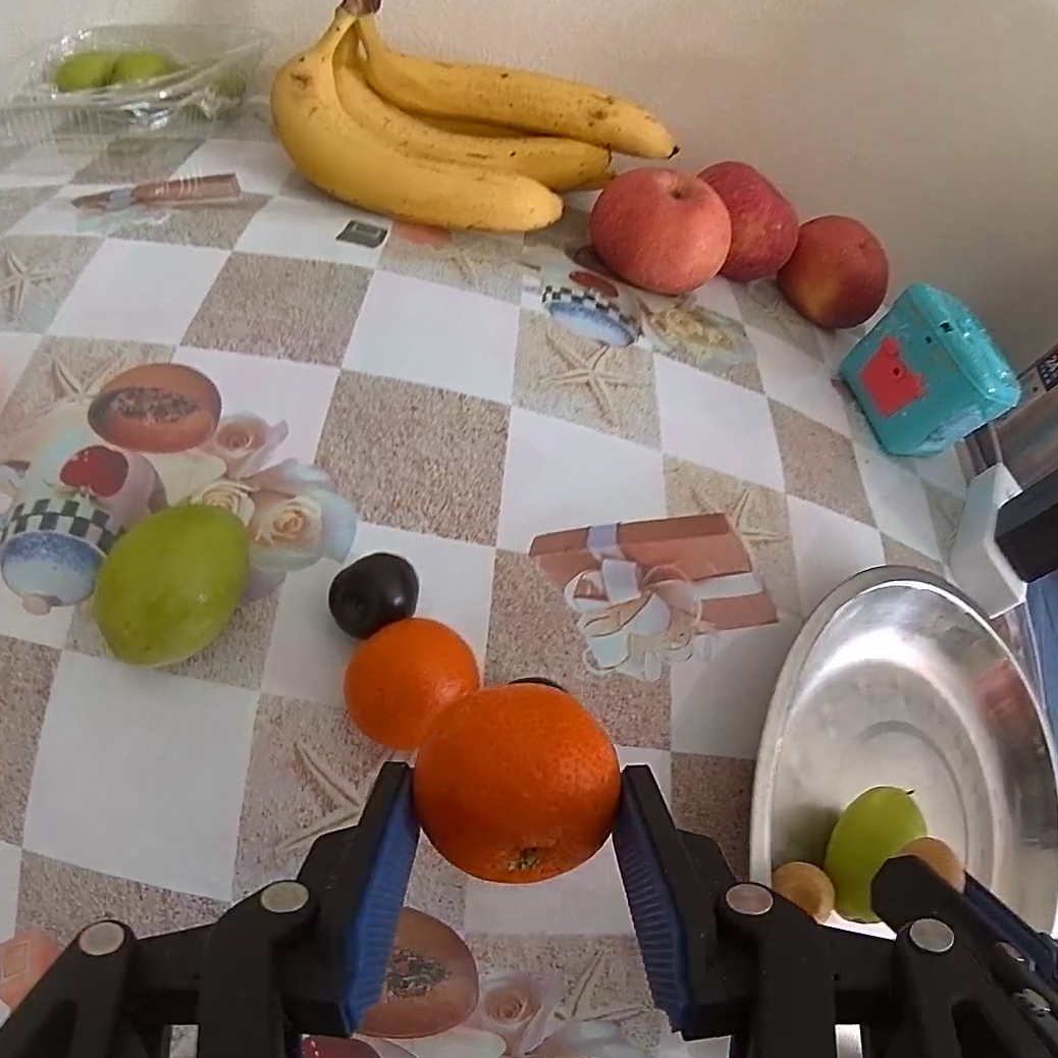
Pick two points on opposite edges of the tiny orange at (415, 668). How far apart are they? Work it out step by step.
True size ≈ 3.6 cm
Edges: (356, 726), (454, 631)
Apparent size = √((454 − 356)² + (726 − 631)²) = 136 px
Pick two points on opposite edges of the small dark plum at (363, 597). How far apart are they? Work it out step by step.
True size ≈ 2.7 cm
Edges: (331, 614), (415, 572)
Apparent size = √((415 − 331)² + (614 − 572)²) = 94 px
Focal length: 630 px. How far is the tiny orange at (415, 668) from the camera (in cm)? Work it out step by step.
Distance = focal length × true size / apparent size = 630 × 3.6 / 136 = 16.7 cm
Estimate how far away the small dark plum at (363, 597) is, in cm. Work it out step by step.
Distance = focal length × true size / apparent size = 630 × 2.7 / 94 = 18.1 cm
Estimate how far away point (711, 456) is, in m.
0.26
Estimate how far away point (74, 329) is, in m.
0.19
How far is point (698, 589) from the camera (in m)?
0.23
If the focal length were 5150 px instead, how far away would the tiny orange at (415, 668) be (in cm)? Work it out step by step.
Distance = focal length × true size / apparent size = 5150 × 3.6 / 136 = 136.3 cm
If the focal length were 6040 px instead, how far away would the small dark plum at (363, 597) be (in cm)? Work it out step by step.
Distance = focal length × true size / apparent size = 6040 × 2.7 / 94 = 173.5 cm
